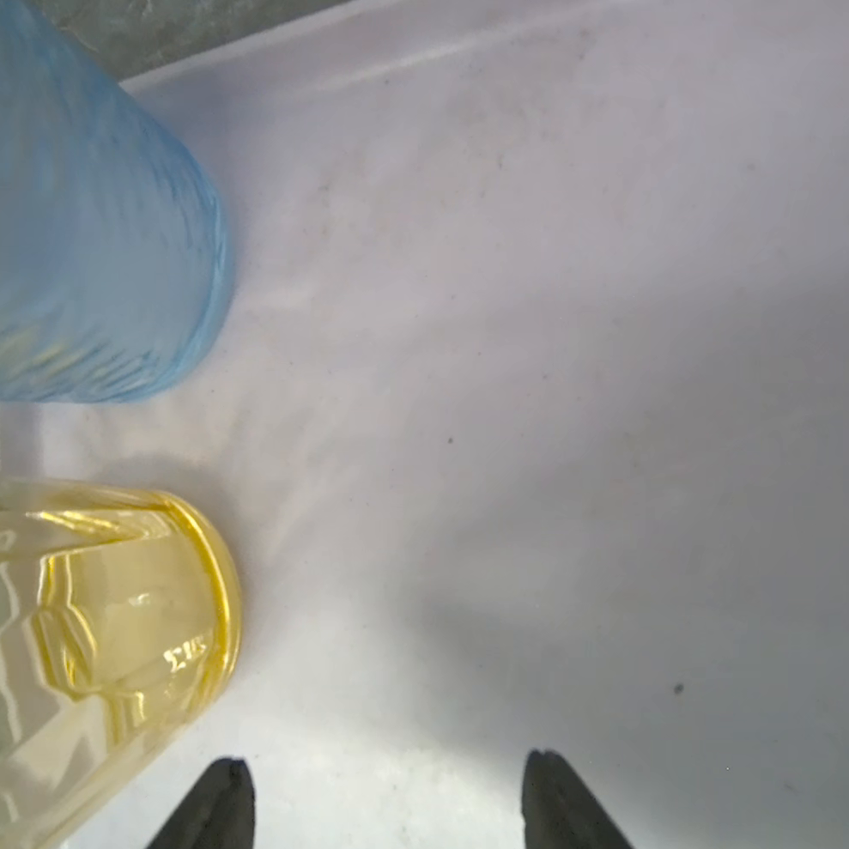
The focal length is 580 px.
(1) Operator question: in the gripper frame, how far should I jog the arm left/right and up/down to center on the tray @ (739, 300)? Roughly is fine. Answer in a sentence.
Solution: The gripper should go 0.07 metres right and 0.06 metres up.
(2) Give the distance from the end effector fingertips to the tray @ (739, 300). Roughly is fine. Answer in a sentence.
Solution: That's about 0.10 metres.
